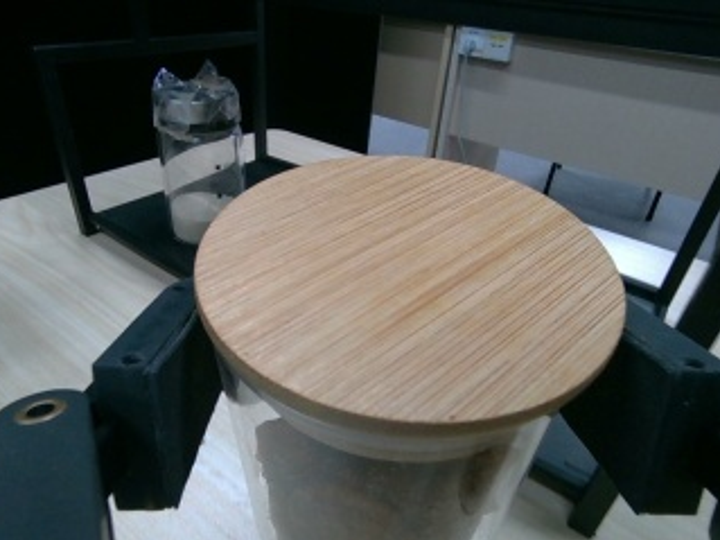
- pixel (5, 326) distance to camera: 28 cm.
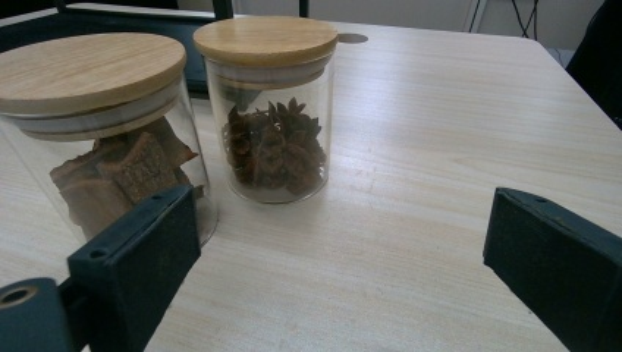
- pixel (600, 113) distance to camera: 27 cm.
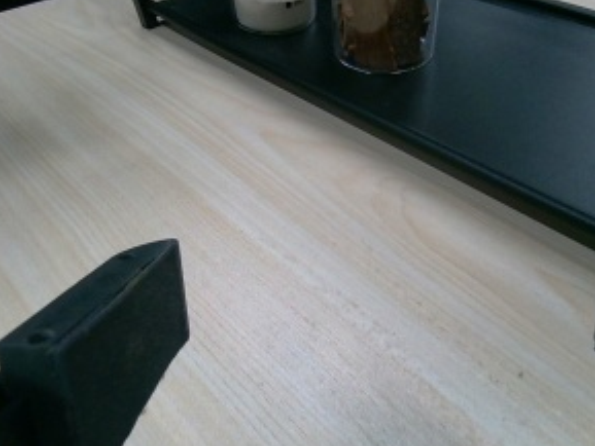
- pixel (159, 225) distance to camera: 21 cm.
